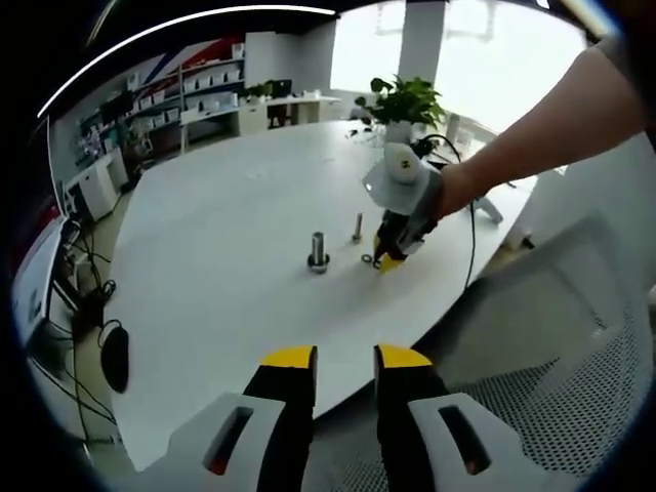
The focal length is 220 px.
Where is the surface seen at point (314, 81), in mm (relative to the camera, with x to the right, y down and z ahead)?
(-627, -3802, 3822)

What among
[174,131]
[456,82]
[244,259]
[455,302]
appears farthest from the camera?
[174,131]

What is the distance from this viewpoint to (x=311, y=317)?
29.3 centimetres

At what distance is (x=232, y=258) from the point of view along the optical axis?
35.8 centimetres

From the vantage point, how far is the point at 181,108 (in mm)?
3123

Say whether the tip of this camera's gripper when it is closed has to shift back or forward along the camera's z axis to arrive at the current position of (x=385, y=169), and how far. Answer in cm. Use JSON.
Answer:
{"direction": "forward", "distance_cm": 8.6}

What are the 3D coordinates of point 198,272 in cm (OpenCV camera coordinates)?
(-25.8, 4.0, 32.9)

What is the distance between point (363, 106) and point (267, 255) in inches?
34.65

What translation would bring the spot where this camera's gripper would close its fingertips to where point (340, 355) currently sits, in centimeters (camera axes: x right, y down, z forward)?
(0.1, 8.4, 13.2)

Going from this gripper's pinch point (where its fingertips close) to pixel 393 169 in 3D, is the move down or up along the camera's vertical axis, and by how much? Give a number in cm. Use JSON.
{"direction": "up", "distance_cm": 13.0}

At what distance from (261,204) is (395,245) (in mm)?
334

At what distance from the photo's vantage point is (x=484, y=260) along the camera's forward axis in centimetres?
39.8

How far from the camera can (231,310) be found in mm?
286

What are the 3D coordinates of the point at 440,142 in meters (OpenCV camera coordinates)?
(0.598, -0.648, 1.114)

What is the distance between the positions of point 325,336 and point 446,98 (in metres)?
3.20

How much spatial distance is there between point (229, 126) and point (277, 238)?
5280 mm

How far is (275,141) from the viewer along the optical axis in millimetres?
862

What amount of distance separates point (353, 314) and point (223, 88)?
5630 millimetres

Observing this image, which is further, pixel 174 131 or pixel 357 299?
pixel 174 131

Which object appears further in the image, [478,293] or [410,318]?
[478,293]

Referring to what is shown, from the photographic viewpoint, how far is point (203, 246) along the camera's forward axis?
373 mm

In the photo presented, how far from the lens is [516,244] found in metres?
1.73

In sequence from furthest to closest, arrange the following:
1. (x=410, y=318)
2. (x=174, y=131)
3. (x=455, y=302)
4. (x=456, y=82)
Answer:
(x=174, y=131), (x=456, y=82), (x=455, y=302), (x=410, y=318)

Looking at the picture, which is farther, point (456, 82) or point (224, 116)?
point (224, 116)

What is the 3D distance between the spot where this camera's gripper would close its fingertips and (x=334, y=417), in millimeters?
167

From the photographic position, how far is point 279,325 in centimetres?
27.9

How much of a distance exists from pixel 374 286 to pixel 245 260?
226mm
